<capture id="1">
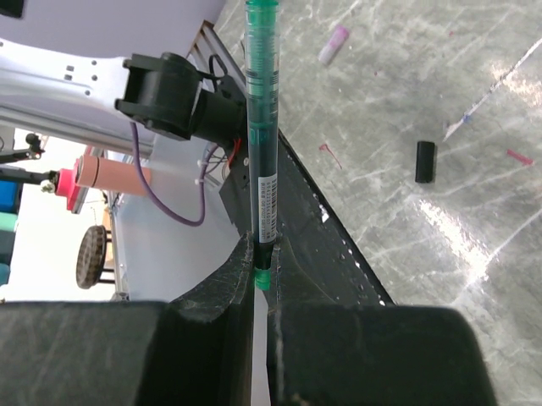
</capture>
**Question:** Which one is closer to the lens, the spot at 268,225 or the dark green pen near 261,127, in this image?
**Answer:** the dark green pen near 261,127

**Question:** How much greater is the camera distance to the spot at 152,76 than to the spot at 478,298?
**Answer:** about 14.9 cm

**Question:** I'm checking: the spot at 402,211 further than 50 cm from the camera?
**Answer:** no

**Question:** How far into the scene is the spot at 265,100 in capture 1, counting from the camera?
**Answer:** about 9.9 cm

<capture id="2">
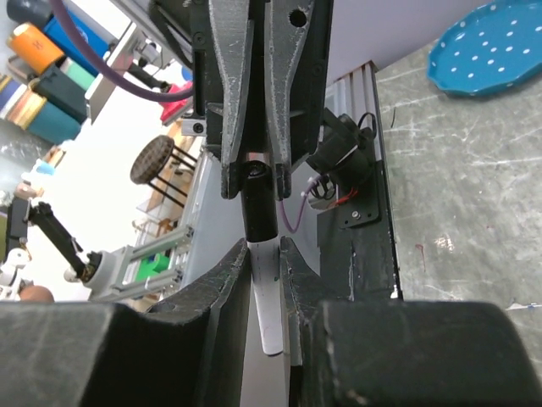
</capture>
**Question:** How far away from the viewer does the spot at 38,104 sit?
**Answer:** about 207.0 cm

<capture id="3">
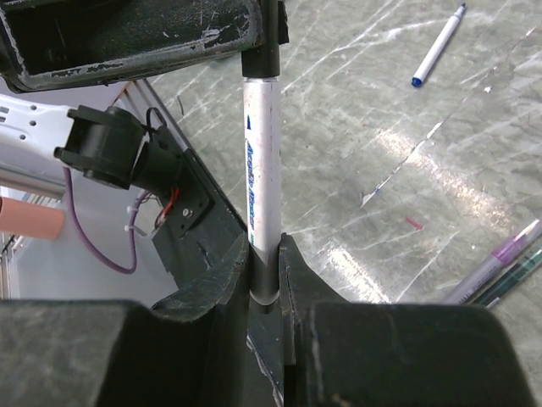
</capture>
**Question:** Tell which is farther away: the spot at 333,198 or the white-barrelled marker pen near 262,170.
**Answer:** the spot at 333,198

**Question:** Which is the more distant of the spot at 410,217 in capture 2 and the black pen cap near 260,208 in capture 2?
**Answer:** the spot at 410,217 in capture 2

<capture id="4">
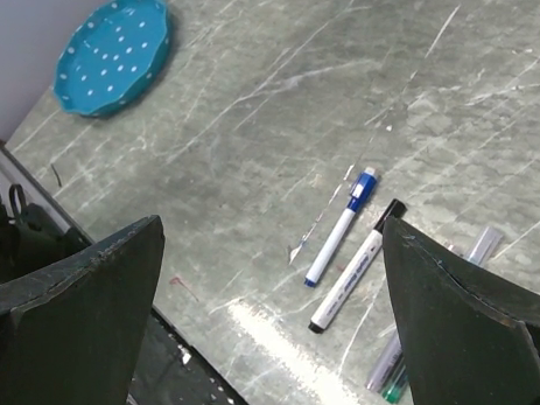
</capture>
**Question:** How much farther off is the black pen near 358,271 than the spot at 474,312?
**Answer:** about 28.5 cm

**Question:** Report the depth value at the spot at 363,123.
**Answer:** about 41.1 cm

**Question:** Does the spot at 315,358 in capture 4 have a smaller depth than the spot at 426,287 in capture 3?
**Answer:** no

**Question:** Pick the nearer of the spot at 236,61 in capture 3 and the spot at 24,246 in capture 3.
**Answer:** the spot at 236,61 in capture 3

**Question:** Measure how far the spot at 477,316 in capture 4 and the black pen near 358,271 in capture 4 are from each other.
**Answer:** about 29.1 cm

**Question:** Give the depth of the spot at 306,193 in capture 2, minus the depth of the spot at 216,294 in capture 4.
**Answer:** 20.7 cm

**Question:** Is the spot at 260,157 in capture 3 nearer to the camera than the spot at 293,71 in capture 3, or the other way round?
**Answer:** the spot at 260,157 in capture 3

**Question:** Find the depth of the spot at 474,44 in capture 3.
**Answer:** about 29.9 cm

